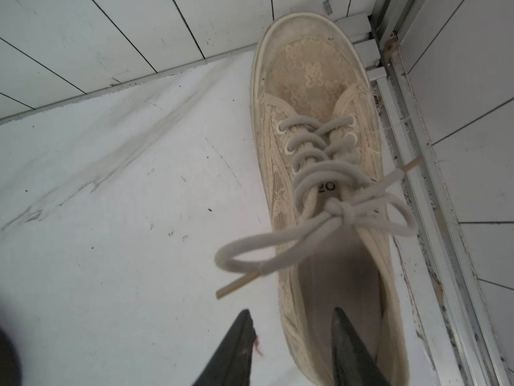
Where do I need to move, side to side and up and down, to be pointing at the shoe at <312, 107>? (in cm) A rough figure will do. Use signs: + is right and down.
[1, -7]
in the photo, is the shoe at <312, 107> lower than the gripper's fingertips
no
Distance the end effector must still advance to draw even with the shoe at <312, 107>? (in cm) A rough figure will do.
10
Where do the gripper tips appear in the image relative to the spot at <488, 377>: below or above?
above
